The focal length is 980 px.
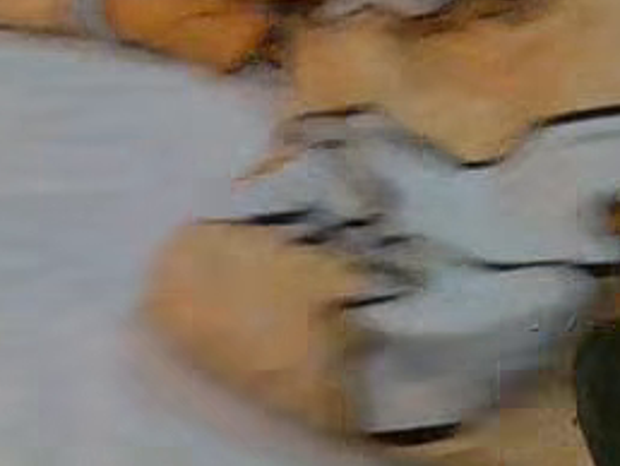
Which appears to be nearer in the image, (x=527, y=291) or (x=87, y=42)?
(x=527, y=291)

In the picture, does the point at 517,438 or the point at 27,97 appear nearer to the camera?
the point at 517,438

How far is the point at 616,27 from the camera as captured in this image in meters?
0.478

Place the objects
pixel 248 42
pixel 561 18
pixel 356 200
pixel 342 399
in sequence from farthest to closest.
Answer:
pixel 248 42, pixel 561 18, pixel 356 200, pixel 342 399

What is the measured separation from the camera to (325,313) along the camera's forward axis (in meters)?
0.350

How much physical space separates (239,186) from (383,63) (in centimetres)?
10.1

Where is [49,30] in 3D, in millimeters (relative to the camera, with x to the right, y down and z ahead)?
(-168, -130, 621)

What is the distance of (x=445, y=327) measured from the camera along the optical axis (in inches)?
14.00

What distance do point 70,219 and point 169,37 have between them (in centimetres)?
18.1

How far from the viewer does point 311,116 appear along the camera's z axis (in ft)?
1.618

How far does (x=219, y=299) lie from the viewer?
35.8 centimetres

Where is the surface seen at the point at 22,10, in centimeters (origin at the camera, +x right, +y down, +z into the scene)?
(-18.7, -14.4, 62.6)

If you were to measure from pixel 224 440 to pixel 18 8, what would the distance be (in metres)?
0.388

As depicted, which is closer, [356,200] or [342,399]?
[342,399]

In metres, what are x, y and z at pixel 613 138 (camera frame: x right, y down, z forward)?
(0.125, -0.039, 0.425)

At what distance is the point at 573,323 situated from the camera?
0.369 metres

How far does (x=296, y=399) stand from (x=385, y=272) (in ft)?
0.201

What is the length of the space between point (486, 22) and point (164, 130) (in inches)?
6.95

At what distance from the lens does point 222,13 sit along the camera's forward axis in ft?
1.923

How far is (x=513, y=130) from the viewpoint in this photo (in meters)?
0.463

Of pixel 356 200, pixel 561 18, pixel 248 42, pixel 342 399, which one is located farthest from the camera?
pixel 248 42

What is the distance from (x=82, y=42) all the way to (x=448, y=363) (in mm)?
363

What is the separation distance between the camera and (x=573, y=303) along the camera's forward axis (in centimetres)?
36.8
